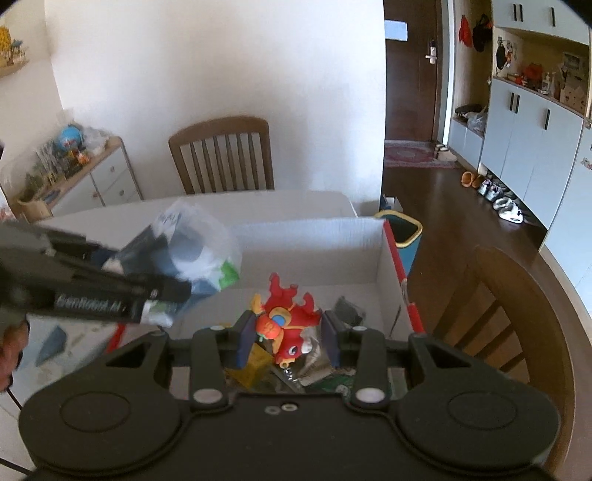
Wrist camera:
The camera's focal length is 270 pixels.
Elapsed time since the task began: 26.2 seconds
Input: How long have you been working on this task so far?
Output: I have been working on it for 26.2 seconds.
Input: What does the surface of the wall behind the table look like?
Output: Plain and white
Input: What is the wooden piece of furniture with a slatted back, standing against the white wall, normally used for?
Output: It is a chair, used for sitting on.
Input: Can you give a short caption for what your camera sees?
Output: Gripper holding a colourful toy over a box
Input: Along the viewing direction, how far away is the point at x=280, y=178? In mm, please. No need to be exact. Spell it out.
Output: One thousand three hundred two millimetres
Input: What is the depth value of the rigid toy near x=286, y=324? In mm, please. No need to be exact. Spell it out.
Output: One hundred thirty-eight millimetres
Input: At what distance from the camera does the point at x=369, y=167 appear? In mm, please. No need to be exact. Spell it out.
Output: One thousand two hundred forty-nine millimetres
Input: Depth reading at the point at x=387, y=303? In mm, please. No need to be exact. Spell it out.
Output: Two hundred ninety-eight millimetres
